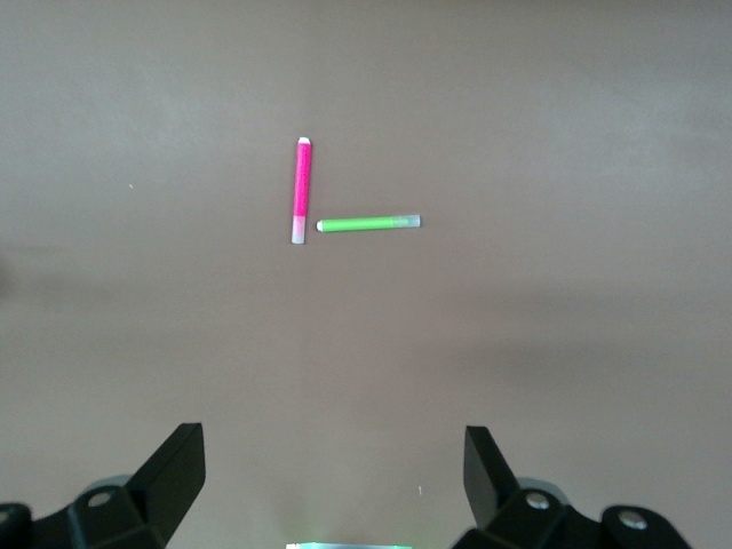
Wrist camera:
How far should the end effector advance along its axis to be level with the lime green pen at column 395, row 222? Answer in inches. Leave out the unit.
16.7
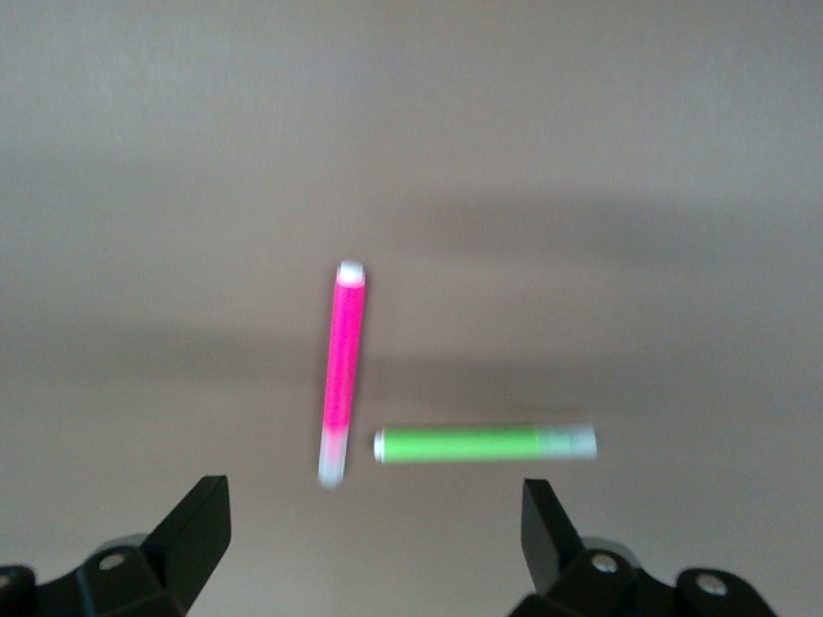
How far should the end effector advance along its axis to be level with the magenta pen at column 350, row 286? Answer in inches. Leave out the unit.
4.2
